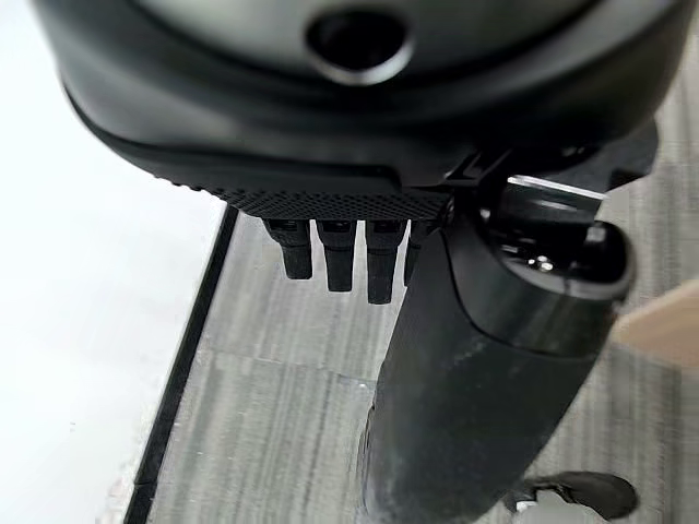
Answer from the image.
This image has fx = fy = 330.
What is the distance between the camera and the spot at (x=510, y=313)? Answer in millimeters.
Close to 52 millimeters.
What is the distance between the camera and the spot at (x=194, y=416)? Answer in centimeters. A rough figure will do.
It's about 69 centimeters away.
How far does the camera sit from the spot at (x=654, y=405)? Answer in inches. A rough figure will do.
The spot at (x=654, y=405) sits about 20 inches away.
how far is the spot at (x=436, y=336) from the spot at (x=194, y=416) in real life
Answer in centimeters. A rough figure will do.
Roughly 78 centimeters in a straight line.
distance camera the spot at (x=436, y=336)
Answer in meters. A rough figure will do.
Looks like 0.06 meters.
